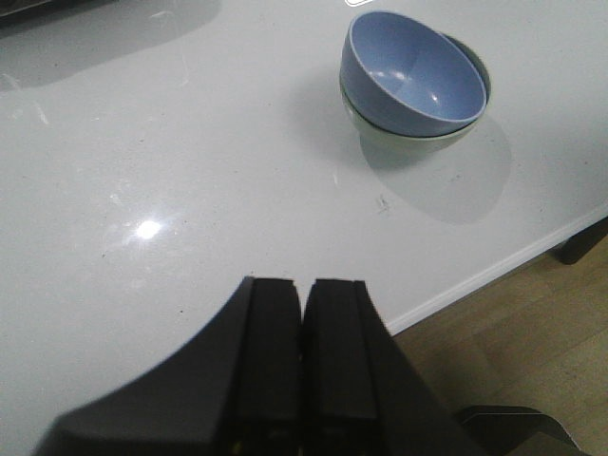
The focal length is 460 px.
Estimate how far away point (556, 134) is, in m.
0.450
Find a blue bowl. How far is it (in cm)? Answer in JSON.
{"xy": [406, 78], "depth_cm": 45.8}
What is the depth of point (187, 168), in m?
0.435
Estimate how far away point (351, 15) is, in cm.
53.5
